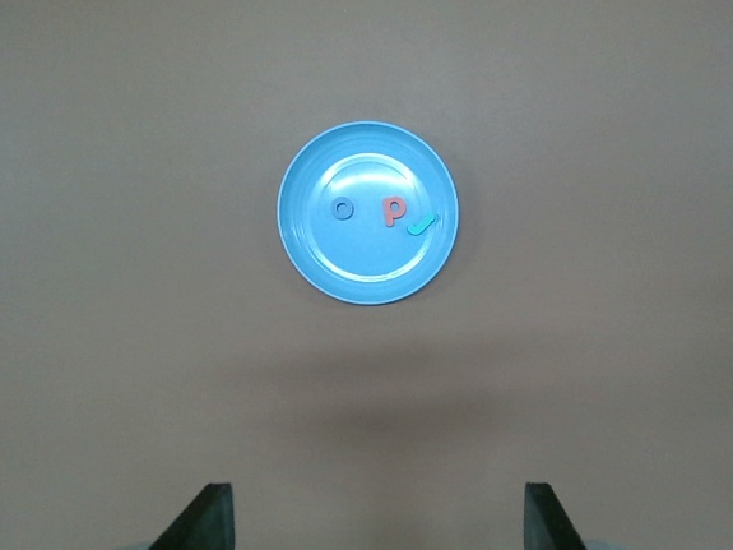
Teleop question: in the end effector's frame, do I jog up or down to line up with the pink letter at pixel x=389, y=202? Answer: Up
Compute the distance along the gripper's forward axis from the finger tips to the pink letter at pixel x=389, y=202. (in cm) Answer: Around 40.6cm
